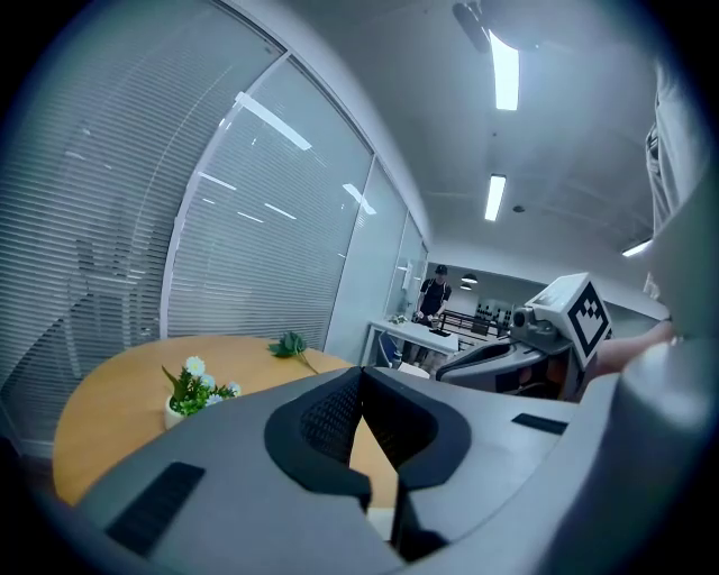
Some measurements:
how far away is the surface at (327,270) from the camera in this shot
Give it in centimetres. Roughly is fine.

132 cm.

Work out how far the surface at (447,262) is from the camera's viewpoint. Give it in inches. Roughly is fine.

158 in.

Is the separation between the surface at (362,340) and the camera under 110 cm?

No.

